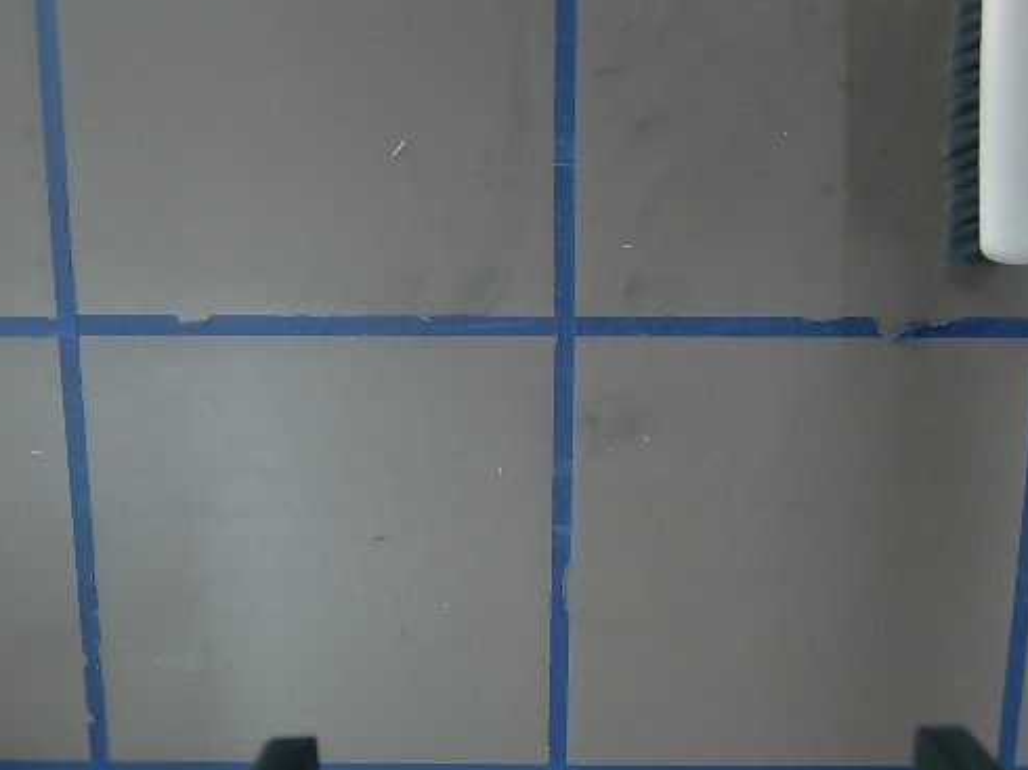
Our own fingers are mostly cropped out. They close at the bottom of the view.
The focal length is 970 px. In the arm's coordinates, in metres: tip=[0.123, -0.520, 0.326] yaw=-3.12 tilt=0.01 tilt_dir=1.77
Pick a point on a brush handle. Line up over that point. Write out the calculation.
Brush handle: at (1026, 84)
Going straight down, the gripper lands at: (568, 446)
Offset right in the image: about 0.186 m
Offset up in the image: about 0.157 m
Image right, in the arm's axes = (cos(yaw), sin(yaw)) = (cos(-3.12), sin(-3.12)) = (-1.000, -0.022)
Image up, in the arm's axes = (-sin(yaw), cos(yaw)) = (0.022, -1.000)
Move = offset right * image right + offset up * image up = 0.186 * (-1.000, -0.022) + 0.157 * (0.022, -1.000) = (-0.183, -0.161) m
New position = tip + move = (0.123, -0.520) + (-0.183, -0.161) = (-0.060, -0.681) m
Distance to move = sqrt((-0.183)^2 + (-0.161)^2) = 0.244 m
Lined up already (within 0.02 m)? 0.244 >= 0.02, so no
